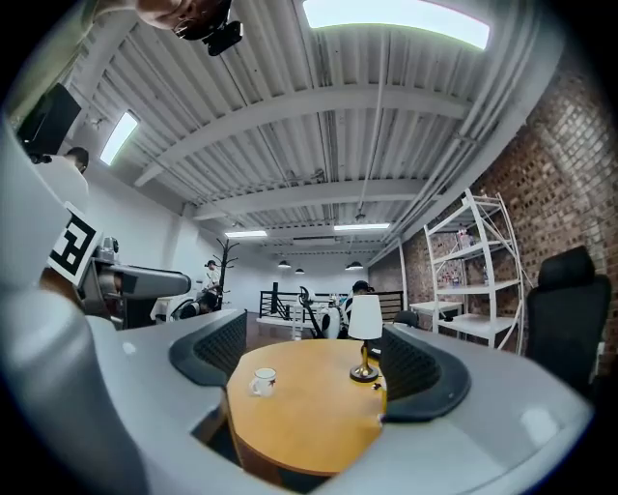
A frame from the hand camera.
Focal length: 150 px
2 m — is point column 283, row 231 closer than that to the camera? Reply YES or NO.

NO

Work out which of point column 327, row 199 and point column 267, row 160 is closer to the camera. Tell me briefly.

Point column 267, row 160 is closer.

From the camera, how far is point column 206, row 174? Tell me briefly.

Roughly 2.14 m.

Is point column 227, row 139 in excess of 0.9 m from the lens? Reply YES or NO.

YES

